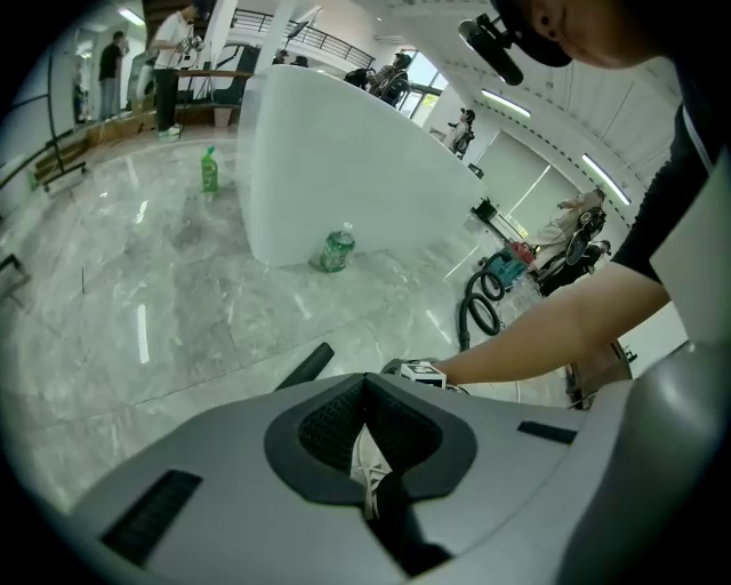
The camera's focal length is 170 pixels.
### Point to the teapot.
no teapot in view

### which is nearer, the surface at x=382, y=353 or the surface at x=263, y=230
the surface at x=263, y=230

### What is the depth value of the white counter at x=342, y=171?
42.4 cm

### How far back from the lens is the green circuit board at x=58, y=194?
not found

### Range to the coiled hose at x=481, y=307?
106.1 cm

